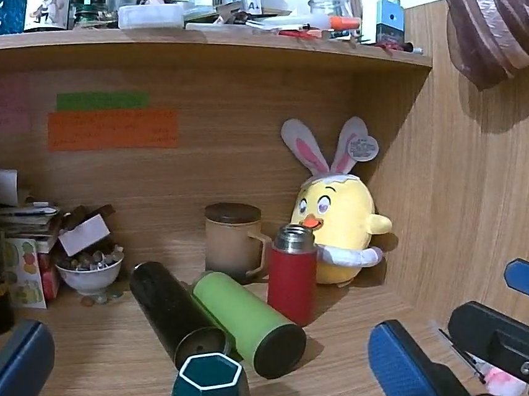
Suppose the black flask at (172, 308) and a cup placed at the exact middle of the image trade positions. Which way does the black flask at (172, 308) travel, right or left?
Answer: right
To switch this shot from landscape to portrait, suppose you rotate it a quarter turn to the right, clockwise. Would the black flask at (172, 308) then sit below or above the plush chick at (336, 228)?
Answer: above
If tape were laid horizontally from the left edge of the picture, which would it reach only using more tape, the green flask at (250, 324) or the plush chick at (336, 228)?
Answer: the plush chick
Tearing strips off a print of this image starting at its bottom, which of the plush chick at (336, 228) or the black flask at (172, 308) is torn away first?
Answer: the black flask
